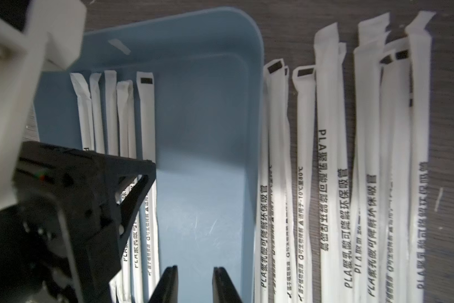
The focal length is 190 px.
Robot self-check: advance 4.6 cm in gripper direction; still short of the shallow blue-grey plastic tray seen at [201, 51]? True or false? True
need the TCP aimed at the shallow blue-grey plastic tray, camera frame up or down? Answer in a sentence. Aiming the end effector at the shallow blue-grey plastic tray requires, in the camera image, a move up.
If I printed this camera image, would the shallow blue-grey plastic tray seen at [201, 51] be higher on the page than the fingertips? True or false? True.
